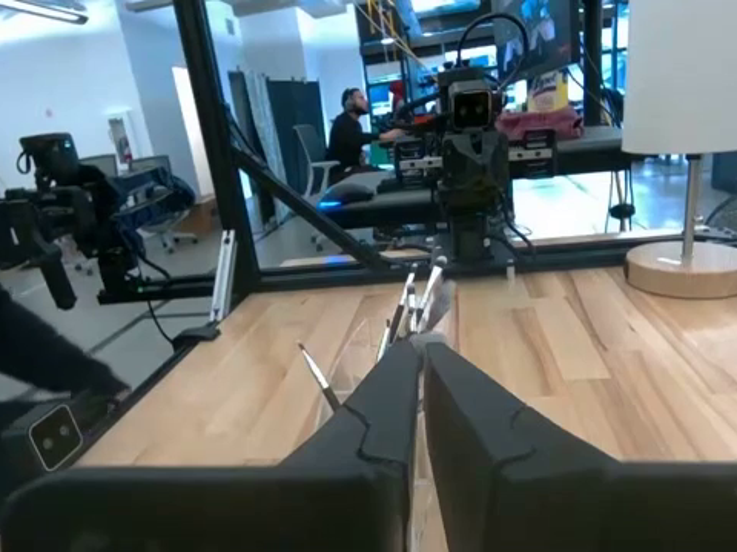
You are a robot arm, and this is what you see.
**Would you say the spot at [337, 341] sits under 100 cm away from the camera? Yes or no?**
Yes

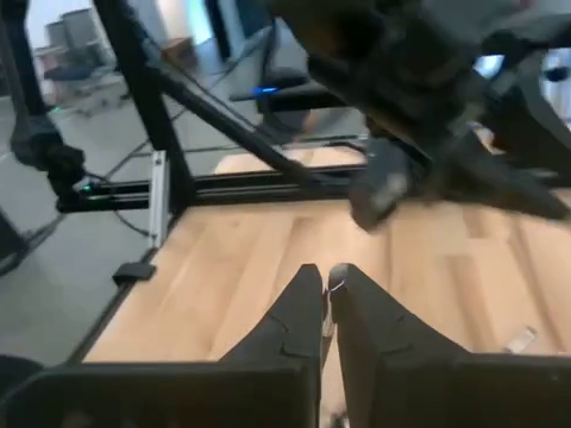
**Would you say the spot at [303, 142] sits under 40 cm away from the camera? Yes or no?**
No

